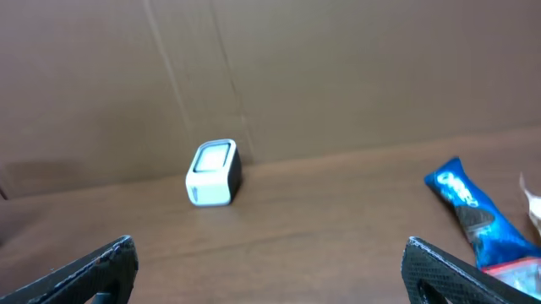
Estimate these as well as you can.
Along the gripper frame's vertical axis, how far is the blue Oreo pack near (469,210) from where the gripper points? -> Down 0.131 meters.
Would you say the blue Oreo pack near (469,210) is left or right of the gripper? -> Right.
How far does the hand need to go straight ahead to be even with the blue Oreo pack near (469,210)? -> 0.198 meters.
